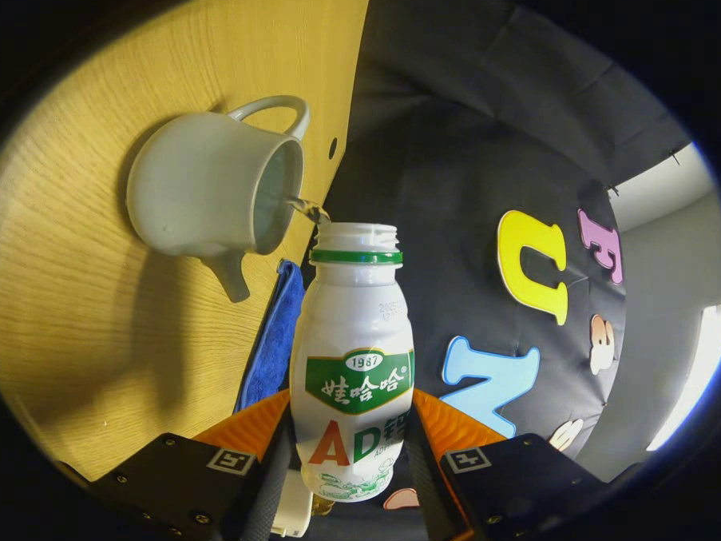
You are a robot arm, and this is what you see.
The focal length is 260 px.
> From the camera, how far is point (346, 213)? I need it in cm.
56.3 centimetres
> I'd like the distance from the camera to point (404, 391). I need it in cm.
9.3 centimetres
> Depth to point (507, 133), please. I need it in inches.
25.6 inches
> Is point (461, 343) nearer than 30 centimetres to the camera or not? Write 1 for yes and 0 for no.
0
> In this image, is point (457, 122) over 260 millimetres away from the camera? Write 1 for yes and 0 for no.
1
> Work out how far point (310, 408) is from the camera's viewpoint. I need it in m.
0.089 metres
